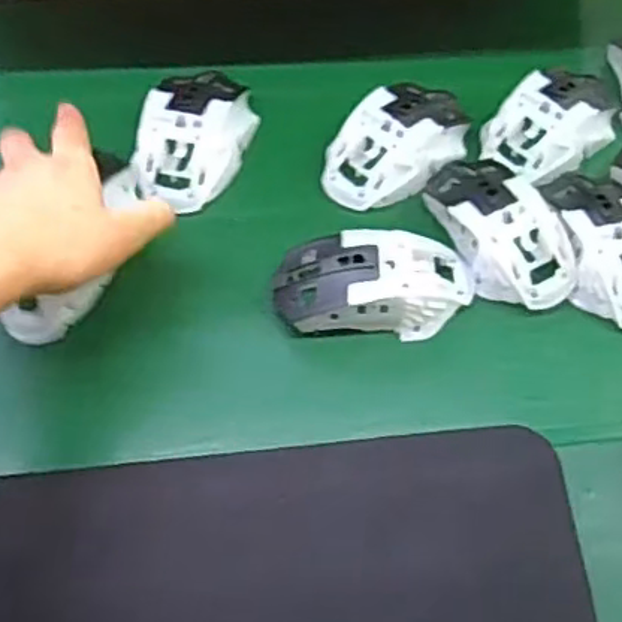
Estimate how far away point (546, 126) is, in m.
0.567
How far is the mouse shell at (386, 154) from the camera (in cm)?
56.3
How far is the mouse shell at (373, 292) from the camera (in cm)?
49.6
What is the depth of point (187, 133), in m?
0.540
